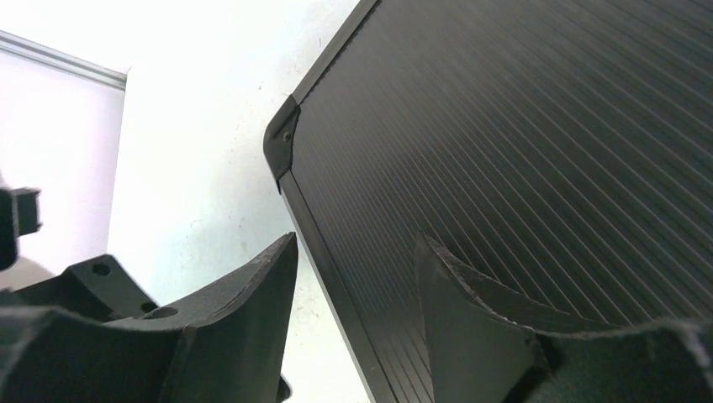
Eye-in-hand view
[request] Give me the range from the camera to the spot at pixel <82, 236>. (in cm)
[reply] Roughly 77.0cm.
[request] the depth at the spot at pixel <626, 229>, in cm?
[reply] Roughly 10.8cm.
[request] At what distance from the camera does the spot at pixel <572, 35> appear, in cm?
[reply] Roughly 12.7cm.
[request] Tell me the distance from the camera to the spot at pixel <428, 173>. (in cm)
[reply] Roughly 15.5cm.
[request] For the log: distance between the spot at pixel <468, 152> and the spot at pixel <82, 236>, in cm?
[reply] Roughly 89.8cm.
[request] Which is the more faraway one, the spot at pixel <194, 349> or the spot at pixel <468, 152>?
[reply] The spot at pixel <468, 152>.
